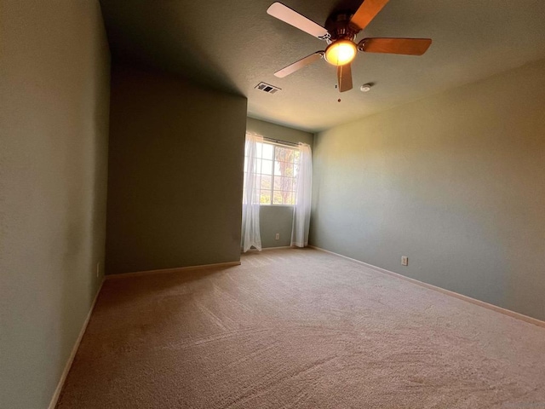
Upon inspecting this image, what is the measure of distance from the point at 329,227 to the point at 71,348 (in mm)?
3876

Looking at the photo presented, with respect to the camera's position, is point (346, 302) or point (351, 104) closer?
point (346, 302)

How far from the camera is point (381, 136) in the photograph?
3.56 meters

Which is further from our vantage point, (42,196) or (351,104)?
(351,104)

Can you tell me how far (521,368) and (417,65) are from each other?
2.65m

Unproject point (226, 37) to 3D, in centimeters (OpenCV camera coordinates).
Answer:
(-41, -151, 204)

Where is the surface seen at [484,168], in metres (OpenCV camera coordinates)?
(2.32, -0.40, 2.48)

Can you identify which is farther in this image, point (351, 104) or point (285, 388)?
point (351, 104)

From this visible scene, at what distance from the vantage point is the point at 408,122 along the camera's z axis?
321 centimetres

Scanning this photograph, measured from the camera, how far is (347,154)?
4.15 m

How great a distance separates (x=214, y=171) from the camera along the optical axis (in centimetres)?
320

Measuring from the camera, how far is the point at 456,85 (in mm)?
2686

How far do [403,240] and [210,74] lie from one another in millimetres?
3356

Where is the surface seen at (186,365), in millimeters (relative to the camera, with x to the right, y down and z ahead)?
(-523, 976, 1371)

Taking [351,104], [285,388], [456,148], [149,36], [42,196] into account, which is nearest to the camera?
[42,196]

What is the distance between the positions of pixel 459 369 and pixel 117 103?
3883 millimetres

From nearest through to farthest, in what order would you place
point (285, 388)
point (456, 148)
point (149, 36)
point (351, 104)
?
point (285, 388) → point (149, 36) → point (456, 148) → point (351, 104)

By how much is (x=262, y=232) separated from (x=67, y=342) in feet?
10.9

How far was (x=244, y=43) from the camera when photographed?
212cm

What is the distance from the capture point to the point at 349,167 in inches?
161

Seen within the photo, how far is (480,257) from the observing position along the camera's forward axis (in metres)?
2.48

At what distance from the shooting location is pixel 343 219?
415cm

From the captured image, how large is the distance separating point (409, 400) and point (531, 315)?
196cm
